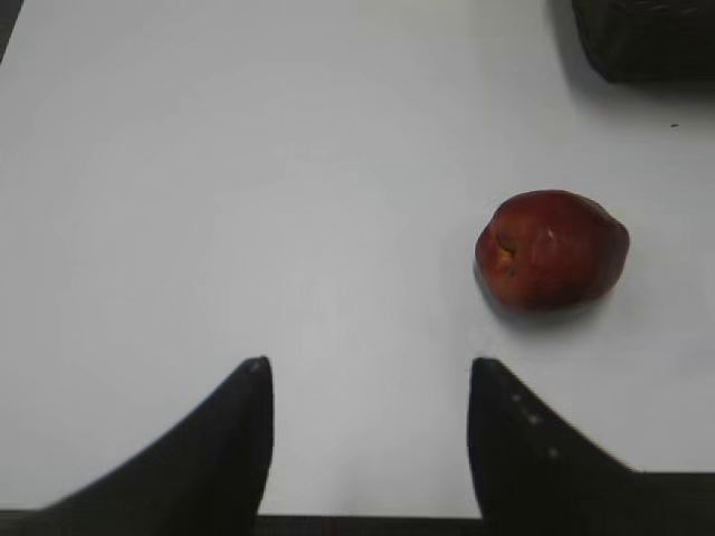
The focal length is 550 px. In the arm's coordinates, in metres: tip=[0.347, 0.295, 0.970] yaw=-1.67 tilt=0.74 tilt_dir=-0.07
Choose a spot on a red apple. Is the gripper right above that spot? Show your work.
Red apple: pixel (553, 249)
Going straight down, the gripper lands at: (373, 444)
Offset right in the picture ≈ 0.097 m
Offset up in the picture ≈ 0.097 m
Picture right, in the arm's axes = (cos(yaw), sin(yaw)) = (cos(-1.67), sin(-1.67)) = (-0.099, -0.995)
Picture up, in the arm's axes = (-sin(yaw), cos(yaw)) = (0.995, -0.099)
Move = offset right * picture right + offset up * picture up = 0.097 * (-0.099, -0.995) + 0.097 * (0.995, -0.099) = (0.087, -0.106) m
Goal = tip + move = (0.347, 0.295) + (0.087, -0.106) = (0.434, 0.189) m
Distance to move = sqrt(0.087^2 + (-0.106)^2) = 0.137 m
Lined up (within 0.02 m)? 0.137 >= 0.02, so no
